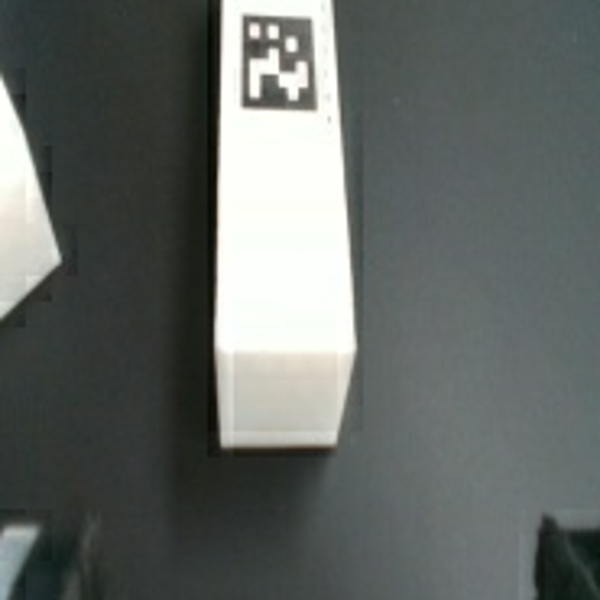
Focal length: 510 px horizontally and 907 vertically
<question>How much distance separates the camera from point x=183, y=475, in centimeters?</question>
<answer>12.9</answer>
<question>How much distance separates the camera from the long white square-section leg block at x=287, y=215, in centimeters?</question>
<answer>11.9</answer>
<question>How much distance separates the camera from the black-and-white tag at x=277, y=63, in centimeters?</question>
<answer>13.4</answer>
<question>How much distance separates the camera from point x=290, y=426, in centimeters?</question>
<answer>12.7</answer>
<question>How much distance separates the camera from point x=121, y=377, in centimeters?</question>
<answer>13.5</answer>
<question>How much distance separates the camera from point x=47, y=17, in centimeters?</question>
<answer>17.2</answer>
